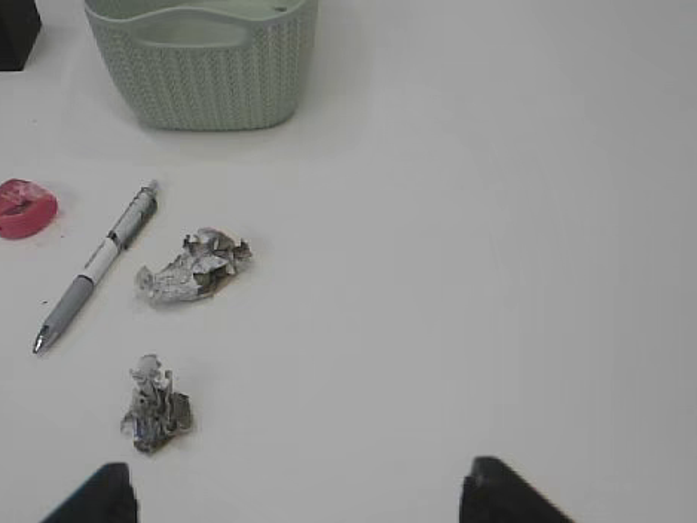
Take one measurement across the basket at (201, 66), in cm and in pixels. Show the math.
True span ≈ 13.3 cm
Edge pixels: (107, 65), (306, 65)
Span in the image = 306 − 107 = 199 px
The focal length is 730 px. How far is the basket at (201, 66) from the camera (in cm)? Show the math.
Distance = focal length × true span ÷ span in the image = 730 × 13.3 ÷ 199 = 48.8 cm
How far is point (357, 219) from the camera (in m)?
0.47
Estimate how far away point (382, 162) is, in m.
0.51
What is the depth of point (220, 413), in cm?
38.8
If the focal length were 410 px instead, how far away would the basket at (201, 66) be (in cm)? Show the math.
Distance = focal length × true span ÷ span in the image = 410 × 13.3 ÷ 199 = 27.4 cm
